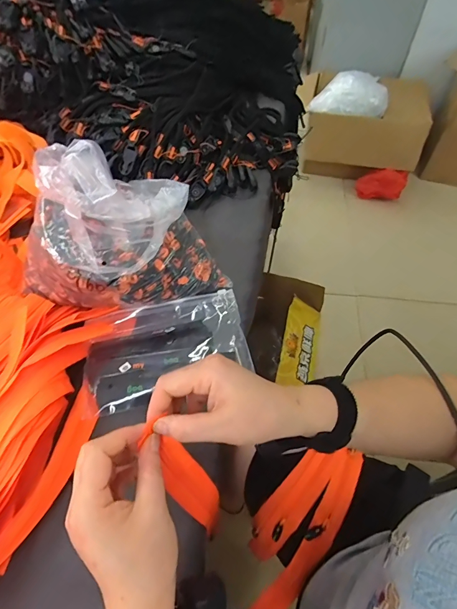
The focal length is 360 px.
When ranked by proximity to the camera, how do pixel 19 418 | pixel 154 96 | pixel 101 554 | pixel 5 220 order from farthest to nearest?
pixel 154 96 → pixel 5 220 → pixel 19 418 → pixel 101 554

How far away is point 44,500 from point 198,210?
44.3 cm

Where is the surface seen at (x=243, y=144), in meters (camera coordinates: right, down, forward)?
(0.028, -0.298, 0.673)

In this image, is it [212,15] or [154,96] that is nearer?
[154,96]

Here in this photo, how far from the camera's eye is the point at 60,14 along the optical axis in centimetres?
63.4

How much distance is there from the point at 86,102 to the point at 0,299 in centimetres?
37.6

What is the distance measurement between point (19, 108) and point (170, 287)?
44.2 cm

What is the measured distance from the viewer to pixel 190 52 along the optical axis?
2.434 ft

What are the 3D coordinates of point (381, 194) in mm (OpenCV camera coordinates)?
(757, -544, 1787)

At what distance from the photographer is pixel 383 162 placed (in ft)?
6.396

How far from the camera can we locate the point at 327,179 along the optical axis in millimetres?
1939

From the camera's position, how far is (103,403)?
394 millimetres

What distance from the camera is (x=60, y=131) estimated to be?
0.610m

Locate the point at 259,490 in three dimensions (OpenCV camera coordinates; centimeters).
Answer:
(4.7, 28.6, 55.5)

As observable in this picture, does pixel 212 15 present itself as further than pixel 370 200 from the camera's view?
No

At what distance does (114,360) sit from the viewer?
42.5 centimetres

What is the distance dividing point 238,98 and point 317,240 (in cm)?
136.7

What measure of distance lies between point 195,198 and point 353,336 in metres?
0.938

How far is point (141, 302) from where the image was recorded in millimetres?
436

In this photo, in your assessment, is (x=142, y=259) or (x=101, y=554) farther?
(x=142, y=259)

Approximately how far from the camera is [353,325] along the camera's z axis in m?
1.332

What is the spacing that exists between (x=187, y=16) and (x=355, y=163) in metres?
1.393

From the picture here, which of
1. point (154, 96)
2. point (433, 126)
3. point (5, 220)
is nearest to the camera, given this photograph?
point (5, 220)
